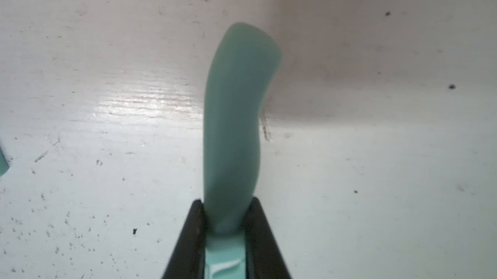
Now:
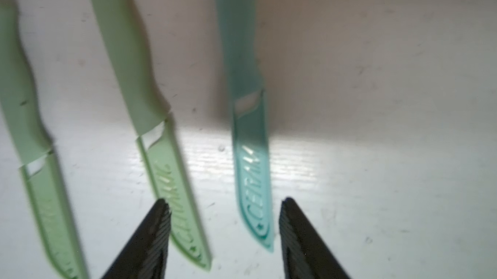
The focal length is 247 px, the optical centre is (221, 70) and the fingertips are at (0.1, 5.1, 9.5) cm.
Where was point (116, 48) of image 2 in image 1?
out of view
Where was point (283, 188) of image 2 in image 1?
out of view
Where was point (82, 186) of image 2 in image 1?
out of view
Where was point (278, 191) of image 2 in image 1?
out of view
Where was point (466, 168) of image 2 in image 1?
[171, 87]
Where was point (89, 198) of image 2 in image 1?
out of view
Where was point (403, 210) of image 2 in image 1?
[123, 133]
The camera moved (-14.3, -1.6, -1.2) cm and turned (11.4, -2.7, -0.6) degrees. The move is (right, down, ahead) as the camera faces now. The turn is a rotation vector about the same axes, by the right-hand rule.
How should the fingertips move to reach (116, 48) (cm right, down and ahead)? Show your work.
Same point in image 1: out of view, so can't triangulate
Depth by eye ≈ 12.9 cm
Right of the camera = (x − centre x) × depth / focal length = (116 − 221) × 12.9 / 247 = -5.5 cm
Down from the camera = (y − centre y) × depth / focal length = (48 − 70) × 12.9 / 247 = -1.1 cm
From the fingertips = (right, down, depth) − fingertips = (-5.5, -1.1, 12.9) − (0.1, 5.1, 9.5) = (-5.6, -6.2, 3.4) cm
Between the fingers? no
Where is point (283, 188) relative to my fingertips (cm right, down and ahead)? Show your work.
Same point in image 1: out of view, so can't triangulate
Depth by eye ≈ 13.6 cm
Right of the camera ≈ 3.4 cm
Down from the camera ≈ 6.1 cm
From the fingertips = (right, down, depth) − fingertips = (3.4, 6.1, 13.6) − (0.1, 5.1, 9.5) = (3.3, 1.0, 4.1) cm
Between the fingers? no
